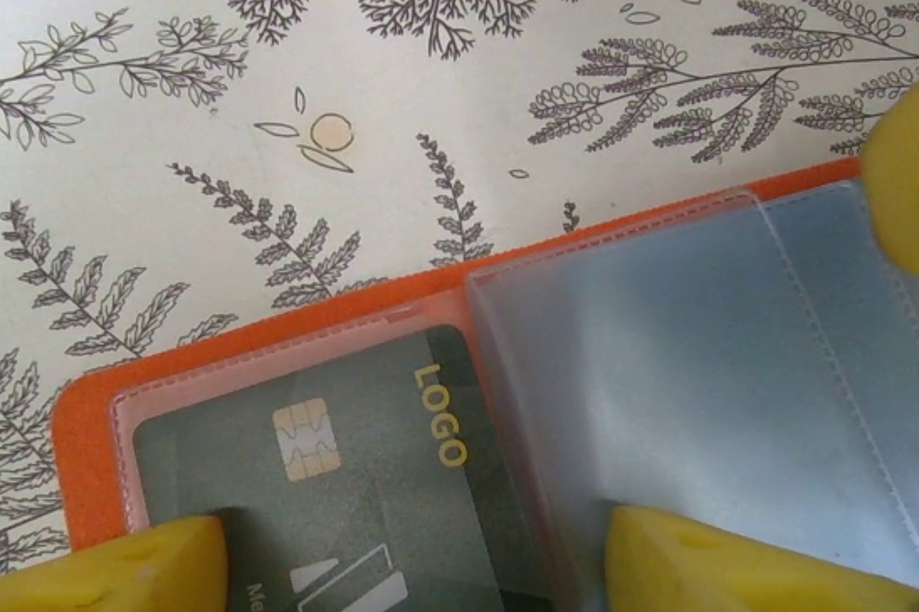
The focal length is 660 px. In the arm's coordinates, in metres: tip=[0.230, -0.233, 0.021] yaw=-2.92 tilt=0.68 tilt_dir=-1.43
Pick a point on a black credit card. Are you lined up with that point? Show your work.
Black credit card: at (365, 471)
Going straight down, the gripper lands at: (416, 544)
Offset right in the image ≈ -0.007 m
Offset up in the image ≈ 0.011 m
Image right, in the arm's axes = (cos(yaw), sin(yaw)) = (cos(-2.92), sin(-2.92)) = (-0.976, -0.220)
Image up, in the arm's axes = (-sin(yaw), cos(yaw)) = (0.220, -0.976)
Move = offset right × image right + offset up × image up = -0.007 × (-0.976, -0.220) + 0.011 × (0.220, -0.976) = (0.009, -0.009) m
Goal = tip + move = (0.230, -0.233) + (0.009, -0.009) = (0.239, -0.242) m
Distance to move = √(0.009² + (-0.009)²) = 0.013 m
Lined up (within 0.02 m)? 0.013 < 0.02, so yes
